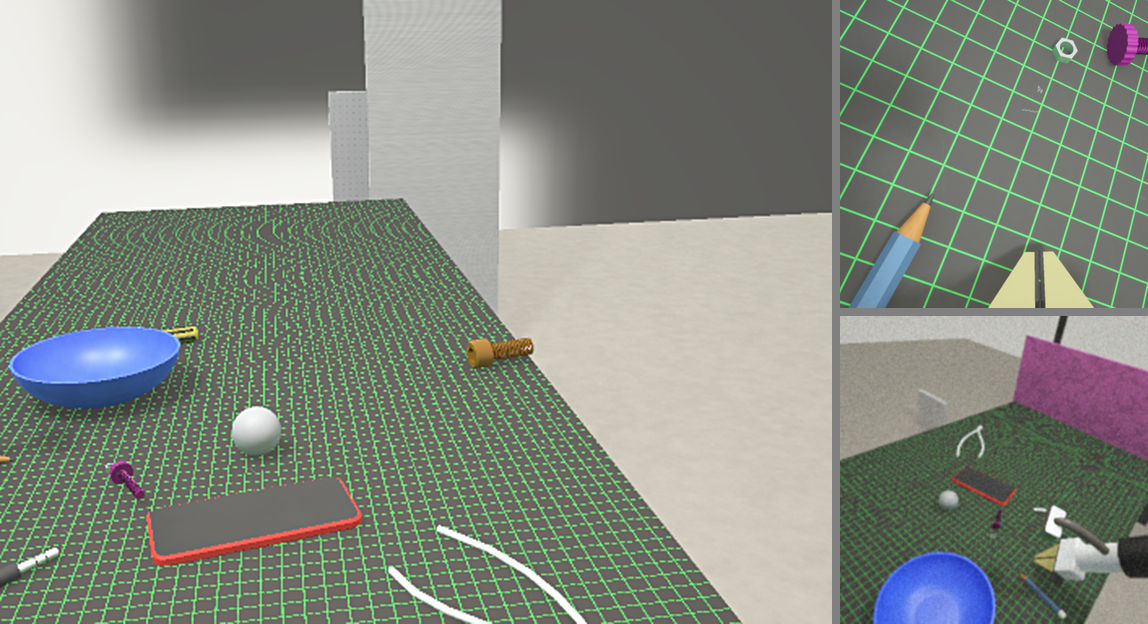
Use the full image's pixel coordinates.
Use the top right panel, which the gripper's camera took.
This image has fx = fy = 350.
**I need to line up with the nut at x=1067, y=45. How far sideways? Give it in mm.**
14 mm to the right

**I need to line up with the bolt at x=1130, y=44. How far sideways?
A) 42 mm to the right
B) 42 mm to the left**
A) 42 mm to the right

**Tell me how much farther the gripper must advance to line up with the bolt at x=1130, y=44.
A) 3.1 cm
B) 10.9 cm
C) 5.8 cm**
C) 5.8 cm

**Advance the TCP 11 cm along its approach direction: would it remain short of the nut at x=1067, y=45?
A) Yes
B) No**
B) No

